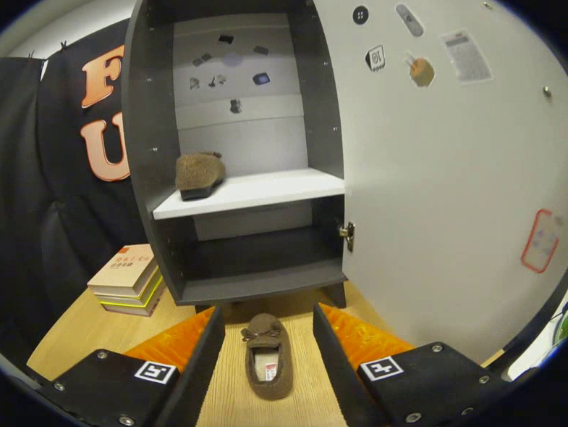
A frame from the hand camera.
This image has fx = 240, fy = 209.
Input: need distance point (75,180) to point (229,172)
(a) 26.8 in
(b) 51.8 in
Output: a
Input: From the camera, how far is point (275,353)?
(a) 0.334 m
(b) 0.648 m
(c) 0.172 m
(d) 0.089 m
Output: a
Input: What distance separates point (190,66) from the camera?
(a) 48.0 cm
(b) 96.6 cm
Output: a
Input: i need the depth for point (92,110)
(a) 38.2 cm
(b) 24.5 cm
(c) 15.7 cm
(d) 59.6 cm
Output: d
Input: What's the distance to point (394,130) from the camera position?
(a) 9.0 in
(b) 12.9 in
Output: a
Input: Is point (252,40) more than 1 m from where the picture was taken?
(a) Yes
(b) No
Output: b
